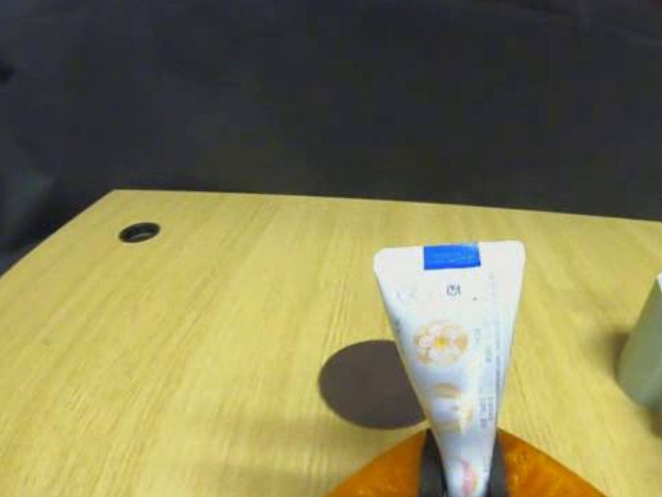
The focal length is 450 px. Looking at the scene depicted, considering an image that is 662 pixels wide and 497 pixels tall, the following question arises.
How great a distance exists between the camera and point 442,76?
580 mm

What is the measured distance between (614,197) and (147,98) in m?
0.83

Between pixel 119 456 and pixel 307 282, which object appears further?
pixel 307 282

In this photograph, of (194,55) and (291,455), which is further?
(194,55)

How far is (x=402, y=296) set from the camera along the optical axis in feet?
0.30

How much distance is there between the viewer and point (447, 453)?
0.310ft

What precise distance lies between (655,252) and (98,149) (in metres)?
0.98

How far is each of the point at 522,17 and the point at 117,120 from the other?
674 millimetres

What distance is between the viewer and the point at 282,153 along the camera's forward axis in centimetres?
69.9

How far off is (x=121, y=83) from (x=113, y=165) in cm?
17.8

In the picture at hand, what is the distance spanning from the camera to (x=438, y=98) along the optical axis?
23.74 inches

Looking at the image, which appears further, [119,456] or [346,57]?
[346,57]

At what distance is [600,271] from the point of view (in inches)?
19.13

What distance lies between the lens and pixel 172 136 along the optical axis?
0.70 meters

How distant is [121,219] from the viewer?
0.64 m

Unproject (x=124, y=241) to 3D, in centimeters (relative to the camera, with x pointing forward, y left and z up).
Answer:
(57.3, 29.5, 1.2)

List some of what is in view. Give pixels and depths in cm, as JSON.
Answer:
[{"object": "dark round coaster", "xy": [362, 386], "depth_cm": 33.3}, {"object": "white toothpaste tube", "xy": [450, 329], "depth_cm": 8.9}, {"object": "wooden desktop", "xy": [132, 398], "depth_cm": 31.8}]

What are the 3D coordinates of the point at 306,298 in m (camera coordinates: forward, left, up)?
(0.451, 0.027, -0.057)
